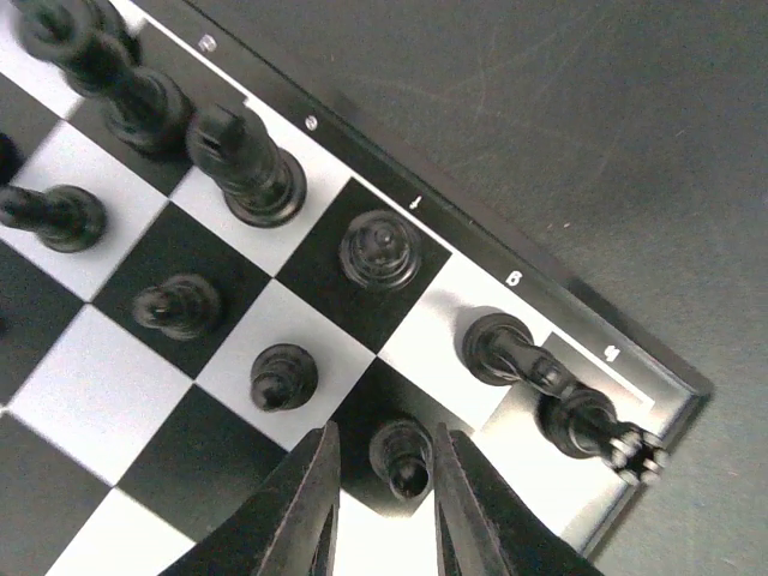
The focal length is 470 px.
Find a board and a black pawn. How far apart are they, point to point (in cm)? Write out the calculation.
Board: pixel (137, 441), depth ~ 11.2 cm
Black pawn: pixel (65, 215), depth ~ 10.1 cm
Gap across the image ~ 5.3 cm
Depth gap = 11.2 - 10.1 = 1.1 cm
Straight-line distance = sqrt(gap across the image**2 + depth gap**2) = sqrt(5.3**2 + 1.1**2) = 5.4 cm
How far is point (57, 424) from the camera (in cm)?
11.1
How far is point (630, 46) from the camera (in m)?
0.137
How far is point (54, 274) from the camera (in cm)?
11.1
